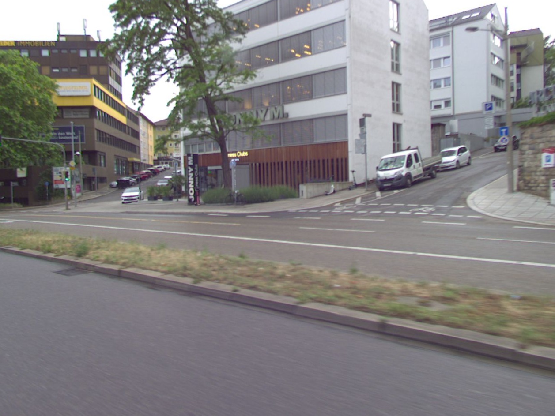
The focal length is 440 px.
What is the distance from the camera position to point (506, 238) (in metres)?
11.4

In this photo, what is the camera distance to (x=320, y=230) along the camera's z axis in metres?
14.9

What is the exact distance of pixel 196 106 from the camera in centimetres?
2750

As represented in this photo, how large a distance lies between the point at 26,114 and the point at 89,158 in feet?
51.0

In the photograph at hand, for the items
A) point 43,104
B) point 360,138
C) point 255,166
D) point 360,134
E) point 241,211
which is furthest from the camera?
point 43,104

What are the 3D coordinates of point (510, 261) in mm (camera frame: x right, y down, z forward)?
(4199, 937, 8111)

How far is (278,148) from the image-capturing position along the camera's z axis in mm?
35895

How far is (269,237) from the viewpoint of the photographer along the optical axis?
12939 mm

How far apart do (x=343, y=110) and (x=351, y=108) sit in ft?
2.10

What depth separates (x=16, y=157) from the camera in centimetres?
4992

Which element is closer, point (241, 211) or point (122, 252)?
point (122, 252)

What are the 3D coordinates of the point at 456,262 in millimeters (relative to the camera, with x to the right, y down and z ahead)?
(3296, 966, 8273)

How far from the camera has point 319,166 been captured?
1313 inches

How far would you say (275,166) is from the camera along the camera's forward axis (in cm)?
3621

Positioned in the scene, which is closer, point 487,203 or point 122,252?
point 122,252

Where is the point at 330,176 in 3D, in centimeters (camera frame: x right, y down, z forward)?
(393, -230, 3281)

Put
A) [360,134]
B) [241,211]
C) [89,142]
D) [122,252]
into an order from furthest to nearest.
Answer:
1. [89,142]
2. [360,134]
3. [241,211]
4. [122,252]

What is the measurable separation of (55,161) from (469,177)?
182ft

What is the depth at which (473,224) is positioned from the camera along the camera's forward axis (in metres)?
14.8

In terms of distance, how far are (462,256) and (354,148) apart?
76.5ft

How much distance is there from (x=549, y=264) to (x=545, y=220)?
329 inches

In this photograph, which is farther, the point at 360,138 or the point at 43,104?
the point at 43,104

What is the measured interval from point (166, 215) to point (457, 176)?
62.1 ft
